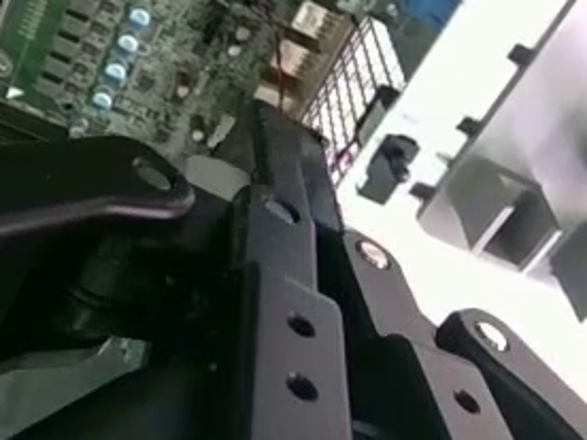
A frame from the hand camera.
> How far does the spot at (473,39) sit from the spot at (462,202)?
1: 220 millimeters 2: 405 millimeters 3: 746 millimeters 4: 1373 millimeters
1
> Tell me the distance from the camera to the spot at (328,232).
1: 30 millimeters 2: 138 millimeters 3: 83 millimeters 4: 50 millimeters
2
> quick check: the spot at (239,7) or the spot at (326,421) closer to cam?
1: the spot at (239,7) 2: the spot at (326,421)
2
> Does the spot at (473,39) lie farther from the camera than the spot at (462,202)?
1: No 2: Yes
1
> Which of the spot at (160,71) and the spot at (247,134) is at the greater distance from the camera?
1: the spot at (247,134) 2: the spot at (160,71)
2
